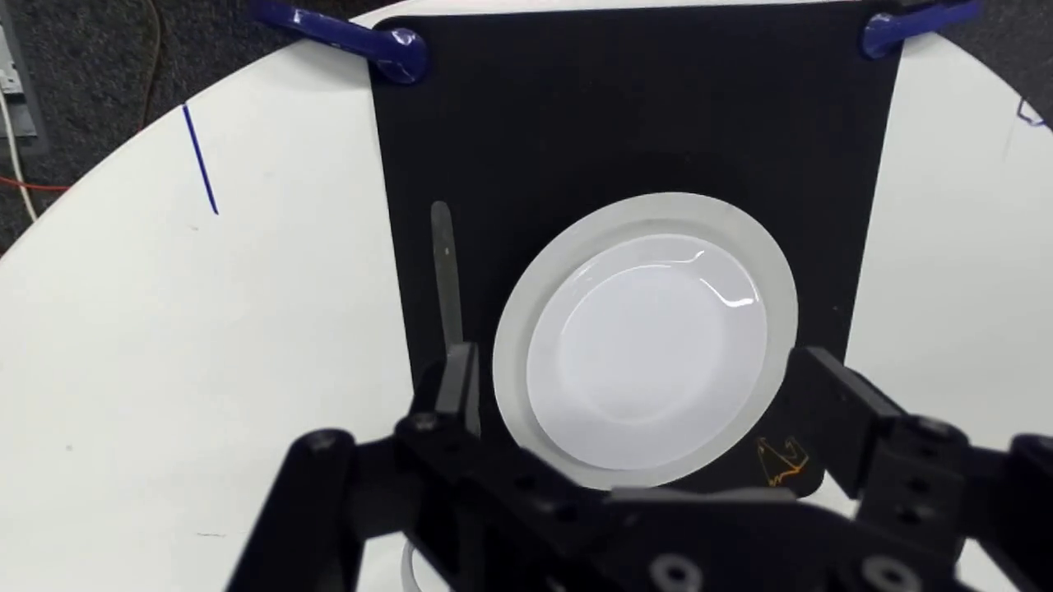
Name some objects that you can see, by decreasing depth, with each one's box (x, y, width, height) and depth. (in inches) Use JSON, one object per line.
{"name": "white plate", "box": [493, 192, 304, 296], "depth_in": 16.8}
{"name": "black placemat", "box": [373, 2, 526, 492], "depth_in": 14.4}
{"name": "blue clamp", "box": [250, 0, 178, 84], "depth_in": 12.6}
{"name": "silver butter knife", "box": [431, 201, 49, 236], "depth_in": 5.0}

